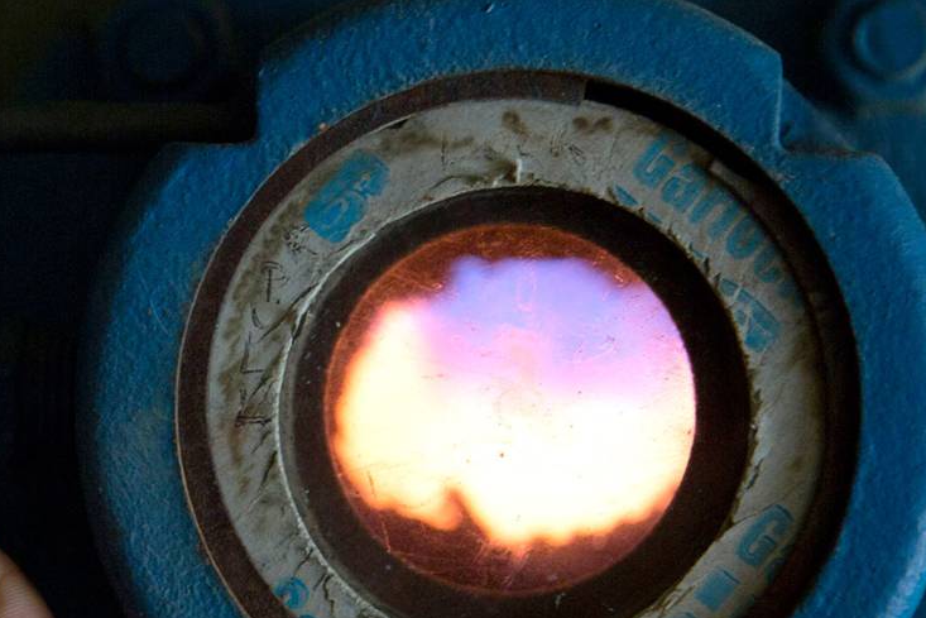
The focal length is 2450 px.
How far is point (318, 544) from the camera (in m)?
0.354
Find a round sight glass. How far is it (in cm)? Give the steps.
Location: (507, 410)
Edges: (408, 250), (608, 566)
Apparent size = √((608 - 408)² + (566 - 250)²) = 374 px
Real size ≈ 5.4 cm
Distance from the camera = focal length × real size / apparent size = 2450 × 5.4 / 374 = 35.4 cm
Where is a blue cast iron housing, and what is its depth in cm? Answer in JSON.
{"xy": [863, 331], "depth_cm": 34.5}
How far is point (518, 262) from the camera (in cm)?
35.7
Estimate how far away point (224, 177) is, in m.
0.353
